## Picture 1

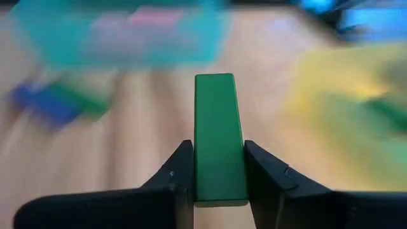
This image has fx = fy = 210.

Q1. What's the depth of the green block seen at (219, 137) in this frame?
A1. About 9.8 cm.

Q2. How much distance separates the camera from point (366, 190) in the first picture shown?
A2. About 18.1 cm.

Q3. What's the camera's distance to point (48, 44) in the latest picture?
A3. About 25.1 cm.

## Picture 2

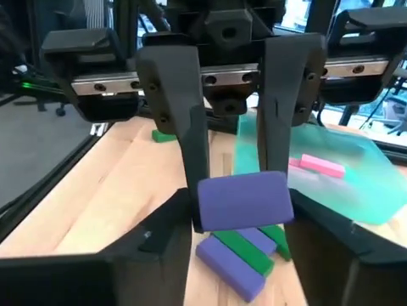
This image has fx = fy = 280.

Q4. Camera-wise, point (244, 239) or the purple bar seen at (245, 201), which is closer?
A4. The purple bar seen at (245, 201).

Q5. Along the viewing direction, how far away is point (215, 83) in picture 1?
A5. About 11.7 cm.

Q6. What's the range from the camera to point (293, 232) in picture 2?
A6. About 9.2 cm.

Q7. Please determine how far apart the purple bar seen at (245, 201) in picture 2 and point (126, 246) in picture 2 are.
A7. About 3.7 cm.

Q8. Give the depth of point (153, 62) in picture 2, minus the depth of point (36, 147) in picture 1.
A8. -6.3 cm.

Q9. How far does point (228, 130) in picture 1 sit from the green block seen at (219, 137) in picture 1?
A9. About 0.6 cm.

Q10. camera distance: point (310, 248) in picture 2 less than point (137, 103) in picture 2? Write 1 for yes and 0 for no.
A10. 1

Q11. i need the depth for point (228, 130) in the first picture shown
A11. About 10.1 cm.

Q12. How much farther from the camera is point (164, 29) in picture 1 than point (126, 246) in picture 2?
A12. 19.3 cm.

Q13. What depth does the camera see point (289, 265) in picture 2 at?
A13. About 30.5 cm.

